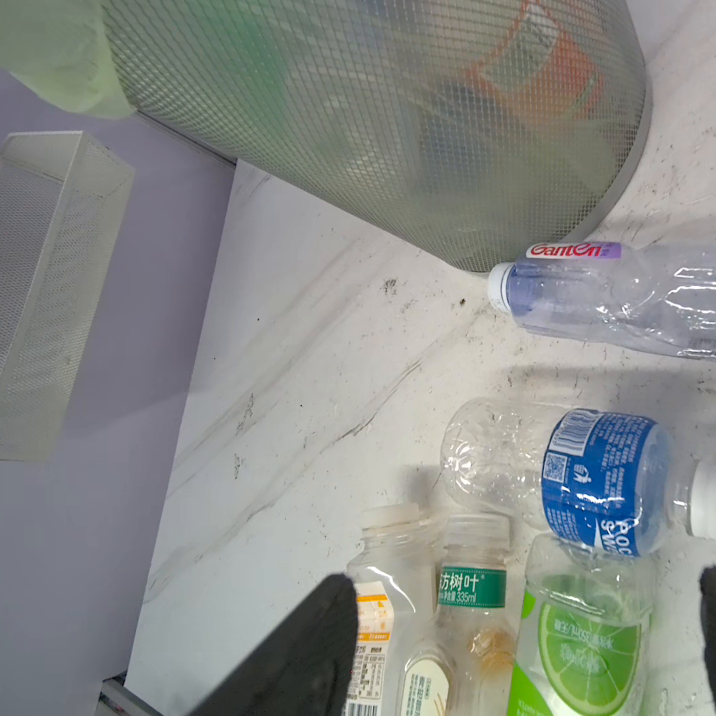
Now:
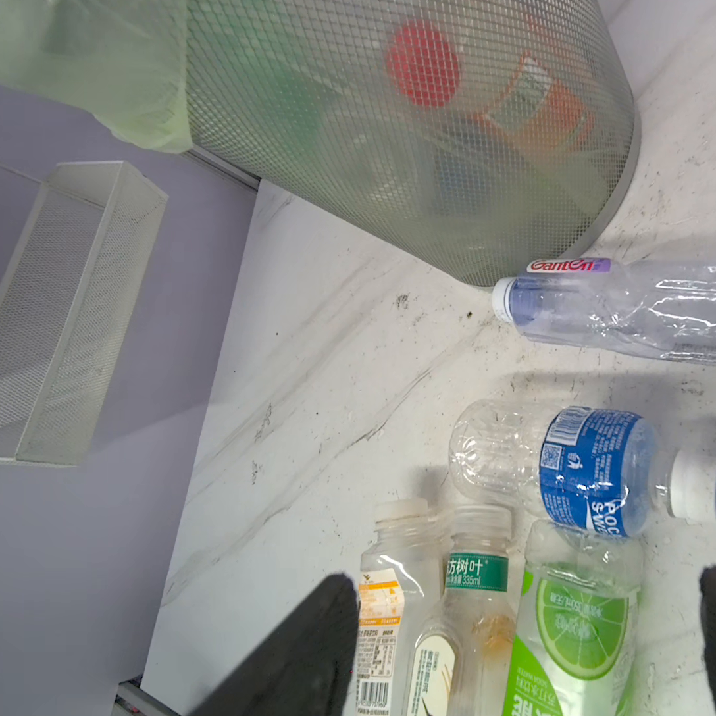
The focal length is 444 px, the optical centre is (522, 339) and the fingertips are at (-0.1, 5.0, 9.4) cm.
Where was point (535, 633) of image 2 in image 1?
[537, 663]
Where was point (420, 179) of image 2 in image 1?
[404, 150]
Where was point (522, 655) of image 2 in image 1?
[523, 685]
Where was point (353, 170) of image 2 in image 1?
[324, 140]
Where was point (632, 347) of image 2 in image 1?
[643, 343]
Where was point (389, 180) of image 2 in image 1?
[369, 152]
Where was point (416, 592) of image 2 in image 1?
[407, 607]
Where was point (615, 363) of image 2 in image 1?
[623, 358]
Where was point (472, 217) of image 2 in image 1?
[465, 195]
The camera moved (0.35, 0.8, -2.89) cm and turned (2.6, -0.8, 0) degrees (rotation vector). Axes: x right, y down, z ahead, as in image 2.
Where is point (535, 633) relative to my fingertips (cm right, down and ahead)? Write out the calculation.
Match in image 1: (537, 663)
Lens distortion: small
Corrected for the turn = (537, 663) rotated by (-2.6, 0.8, 0) degrees = (544, 695)
Disparity in y = 695 − 633 = 62 px
Pixels from centre = 695 − 339 = 356 px
Depth = (focal length × move down − pixels from centre × move ahead) / disparity = (444 × 0.8 − 356 × (-2.89)) / 62 = (355.2 − (-1028.84)) / 62 = 1384.04 / 62 = 22.3 cm
Right of the camera ≈ 0.7 cm
Down from the camera ≈ 13.9 cm
From the fingertips = (right, down, depth) − fingertips = (0.7, 13.9, 22.3) − (-0.1, 5.0, 9.4) = (0.8, 8.9, 12.9) cm
If I closed now, would that point be between the fingertips? no
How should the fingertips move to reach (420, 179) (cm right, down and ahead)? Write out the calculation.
Match in image 1: (404, 150)
Lens distortion: small
Corrected for the turn = (404, 150) rotated by (-2.6, 0.8, 0) degrees = (413, 174)
Disparity in x = 413 − 420 = -7 px, too small to triangulate
Depth ≈ 23.9 cm
Right of the camera ≈ -5.5 cm
Down from the camera ≈ -8.1 cm
From the fingertips = (right, down, depth) − fingertips = (-5.5, -8.1, 23.9) − (-0.1, 5.0, 9.4) = (-5.4, -13.1, 14.5) cm
If I closed now, would that point be between the fingertips? no
